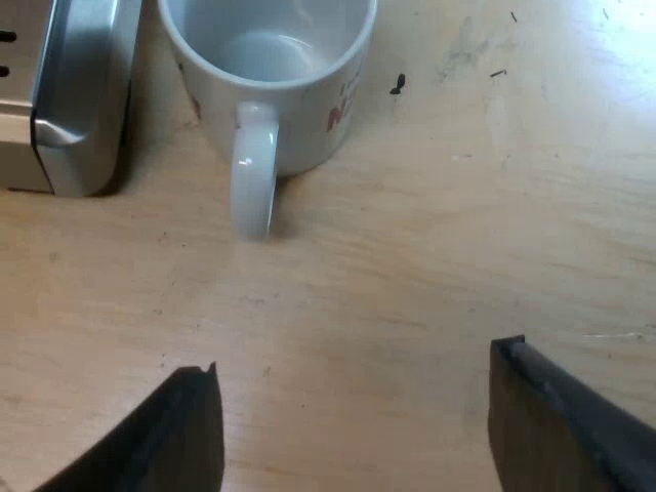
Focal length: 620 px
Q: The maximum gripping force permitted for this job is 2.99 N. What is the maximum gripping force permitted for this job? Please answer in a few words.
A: 2.99 N
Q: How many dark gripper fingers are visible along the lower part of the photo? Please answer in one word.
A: Two
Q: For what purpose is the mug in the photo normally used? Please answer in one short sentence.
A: It is normally used for holding and drinking beverages.
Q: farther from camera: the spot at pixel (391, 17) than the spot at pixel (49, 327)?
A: yes
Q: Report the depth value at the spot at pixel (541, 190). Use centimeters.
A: 33.2
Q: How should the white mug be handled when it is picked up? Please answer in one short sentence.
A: It should be gripped gently but securely and kept upright, as it may chip or break if dropped.
